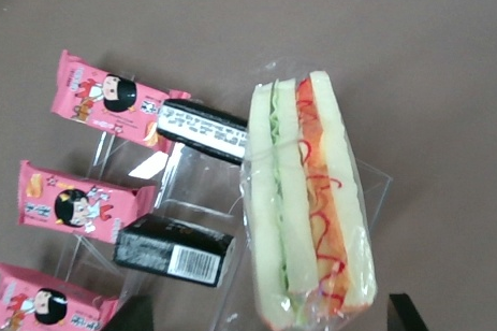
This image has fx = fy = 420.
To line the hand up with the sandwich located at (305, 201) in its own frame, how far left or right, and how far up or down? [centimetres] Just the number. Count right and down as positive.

[1.2, -2.7]

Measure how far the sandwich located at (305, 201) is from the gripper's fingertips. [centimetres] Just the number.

5.4

